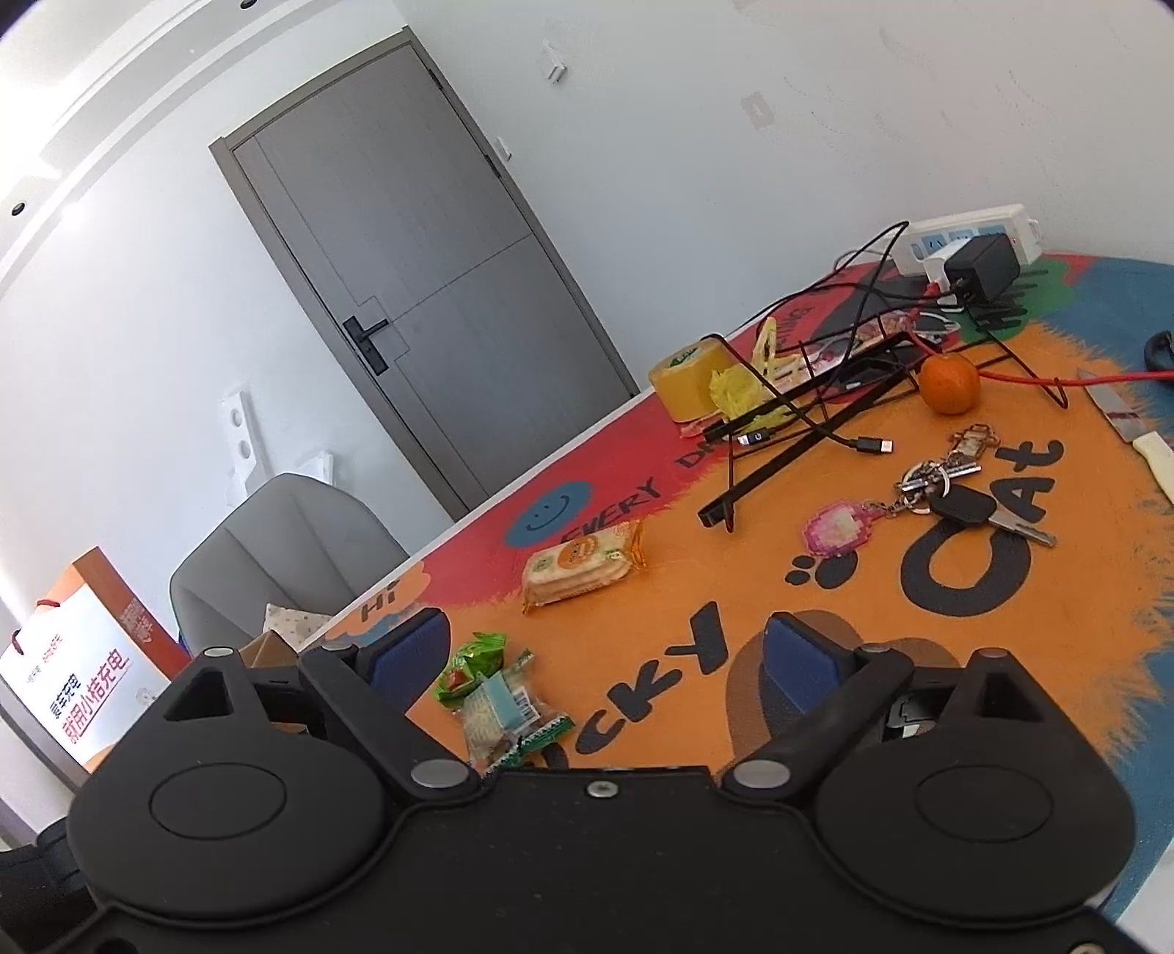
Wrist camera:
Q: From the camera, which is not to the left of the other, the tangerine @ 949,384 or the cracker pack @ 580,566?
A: the tangerine
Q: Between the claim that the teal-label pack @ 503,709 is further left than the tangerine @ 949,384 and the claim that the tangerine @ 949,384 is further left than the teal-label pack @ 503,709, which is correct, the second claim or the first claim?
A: the first claim
